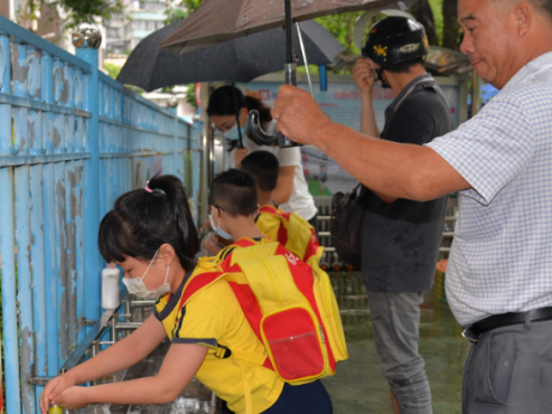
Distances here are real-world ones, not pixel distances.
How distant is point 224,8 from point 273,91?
488 cm

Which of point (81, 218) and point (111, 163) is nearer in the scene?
point (81, 218)

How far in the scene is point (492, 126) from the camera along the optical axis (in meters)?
1.91

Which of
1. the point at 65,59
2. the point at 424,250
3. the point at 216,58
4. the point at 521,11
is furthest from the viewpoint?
the point at 216,58

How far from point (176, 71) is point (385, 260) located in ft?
9.65

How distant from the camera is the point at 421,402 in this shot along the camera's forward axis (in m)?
3.55

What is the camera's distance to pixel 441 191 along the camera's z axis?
1.89 metres

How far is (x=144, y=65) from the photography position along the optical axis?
18.6ft

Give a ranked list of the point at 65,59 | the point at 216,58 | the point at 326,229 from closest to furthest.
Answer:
the point at 65,59, the point at 216,58, the point at 326,229

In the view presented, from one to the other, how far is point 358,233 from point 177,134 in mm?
7190

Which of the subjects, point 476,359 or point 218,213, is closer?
point 476,359

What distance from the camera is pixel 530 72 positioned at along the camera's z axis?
6.80 ft

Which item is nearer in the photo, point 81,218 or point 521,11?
point 521,11

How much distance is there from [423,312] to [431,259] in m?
4.18

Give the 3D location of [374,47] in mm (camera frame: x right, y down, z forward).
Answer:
(427, -687, 3567)

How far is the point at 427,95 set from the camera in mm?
3428

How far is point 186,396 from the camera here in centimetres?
320

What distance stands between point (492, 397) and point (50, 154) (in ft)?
5.23

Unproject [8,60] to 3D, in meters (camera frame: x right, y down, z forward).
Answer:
(-0.71, -0.39, 2.23)

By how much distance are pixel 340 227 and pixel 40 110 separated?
1627mm

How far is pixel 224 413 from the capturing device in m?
4.60

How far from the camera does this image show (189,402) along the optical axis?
3.14m

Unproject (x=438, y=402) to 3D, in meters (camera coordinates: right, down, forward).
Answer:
(1.01, 1.21, 5.02)
